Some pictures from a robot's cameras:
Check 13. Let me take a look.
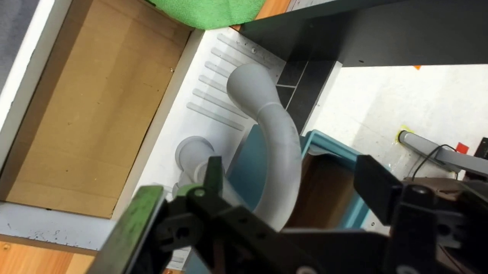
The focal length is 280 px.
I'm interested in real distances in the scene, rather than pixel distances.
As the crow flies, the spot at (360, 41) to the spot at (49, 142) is 39.7 centimetres.
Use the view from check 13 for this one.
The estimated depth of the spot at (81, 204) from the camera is 41.3 centimetres.
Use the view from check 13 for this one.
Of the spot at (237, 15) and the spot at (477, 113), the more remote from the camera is the spot at (477, 113).
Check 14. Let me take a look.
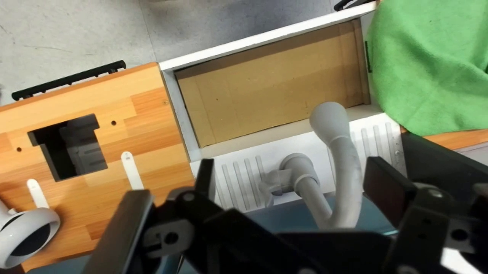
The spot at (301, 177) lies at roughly 36.9 centimetres from the camera.
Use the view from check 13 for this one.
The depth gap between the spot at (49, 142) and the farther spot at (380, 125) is 85.8 centimetres.
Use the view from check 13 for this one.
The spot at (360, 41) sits 22.3 centimetres from the camera.
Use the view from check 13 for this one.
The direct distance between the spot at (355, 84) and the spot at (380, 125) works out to 24.0 centimetres.
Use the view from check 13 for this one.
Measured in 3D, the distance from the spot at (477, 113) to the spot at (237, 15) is 169.4 centimetres.
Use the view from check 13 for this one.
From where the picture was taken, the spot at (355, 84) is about 113.7 centimetres away.
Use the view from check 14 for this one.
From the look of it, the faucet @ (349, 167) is 22.9 centimetres from the camera.
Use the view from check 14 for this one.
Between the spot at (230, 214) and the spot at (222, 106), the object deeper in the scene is the spot at (222, 106).
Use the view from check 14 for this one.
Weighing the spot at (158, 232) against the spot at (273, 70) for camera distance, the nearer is the spot at (158, 232).
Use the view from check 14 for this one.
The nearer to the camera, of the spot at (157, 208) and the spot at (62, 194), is the spot at (157, 208).
